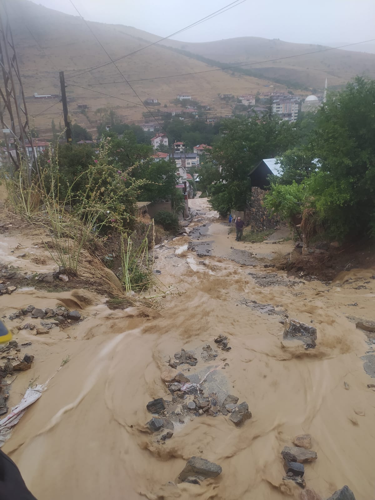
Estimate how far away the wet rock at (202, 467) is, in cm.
222.1
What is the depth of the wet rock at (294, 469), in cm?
223.6
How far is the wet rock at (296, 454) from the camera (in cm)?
235.0
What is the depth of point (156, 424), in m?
2.576
